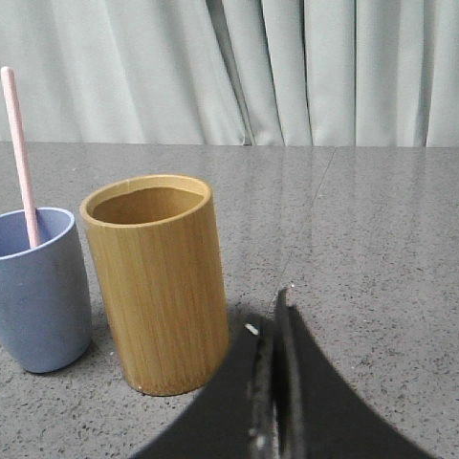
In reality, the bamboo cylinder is 78 millimetres wide.
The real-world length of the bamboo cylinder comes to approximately 151 millimetres.
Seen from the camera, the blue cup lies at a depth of 306 millimetres.
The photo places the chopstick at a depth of 350 millimetres.
